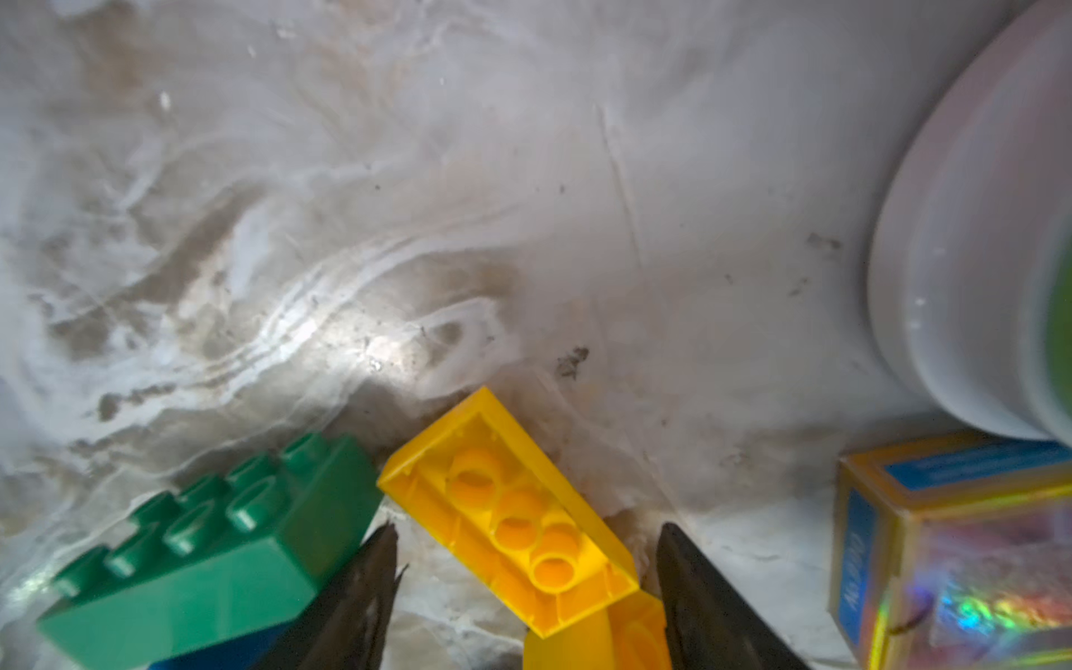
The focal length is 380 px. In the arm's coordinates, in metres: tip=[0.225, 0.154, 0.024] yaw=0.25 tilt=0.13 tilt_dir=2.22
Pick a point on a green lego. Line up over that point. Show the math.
Green lego: at (221, 545)
Spot straight below the gripper: (524, 546)
Gap right in the image ≈ -0.059 m
Gap up in the image ≈ 0.017 m
Image right, in the arm's axes = (cos(yaw), sin(yaw)) = (cos(0.25), sin(0.25)) = (0.969, 0.247)
Image up, in the arm's axes = (-sin(yaw), cos(yaw)) = (-0.247, 0.969)
Move = gap right × image right + gap up × image up = -0.059 × (0.969, 0.247) + 0.017 × (-0.247, 0.969) = (-0.061, 0.002) m
Target = tip + move = (0.225, 0.154) + (-0.061, 0.002) = (0.164, 0.156) m
Distance to move = √((-0.061)² + 0.002²) = 0.061 m
Already lined up (within 0.02 m)? 0.061 ≥ 0.02, so no
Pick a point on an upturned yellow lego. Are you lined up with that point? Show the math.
Upturned yellow lego: at (510, 510)
Spot straight below the gripper: (524, 546)
Gap right in the image ≈ -0.004 m
Gap up in the image ≈ 0.010 m
Image right, in the arm's axes = (cos(yaw), sin(yaw)) = (cos(0.25), sin(0.25)) = (0.969, 0.247)
Image up, in the arm's axes = (-sin(yaw), cos(yaw)) = (-0.247, 0.969)
Move = gap right × image right + gap up × image up = -0.004 × (0.969, 0.247) + 0.010 × (-0.247, 0.969) = (-0.006, 0.009) m
Target = tip + move = (0.225, 0.154) + (-0.006, 0.009) = (0.219, 0.163) m
Distance to move = √((-0.006)² + 0.009²) = 0.011 m
Lined up (within 0.02 m)? 0.011 < 0.02, so yes
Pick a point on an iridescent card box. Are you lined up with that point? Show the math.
Iridescent card box: at (956, 557)
Spot straight below the gripper: (524, 546)
Gap right in the image ≈ 0.098 m
Gap up in the image ≈ 0.007 m (as if seen from straight overhead; perspective puts the point's pixel below the landing spot)
Image right, in the arm's axes = (cos(yaw), sin(yaw)) = (cos(0.25), sin(0.25)) = (0.969, 0.247)
Image up, in the arm's axes = (-sin(yaw), cos(yaw)) = (-0.247, 0.969)
Move = gap right × image right + gap up × image up = 0.098 × (0.969, 0.247) + 0.007 × (-0.247, 0.969) = (0.093, 0.031) m
Target = tip + move = (0.225, 0.154) + (0.093, 0.031) = (0.318, 0.185) m
Distance to move = √(0.093² + 0.031²) = 0.098 m
Lined up (within 0.02 m)? 0.098 ≥ 0.02, so no
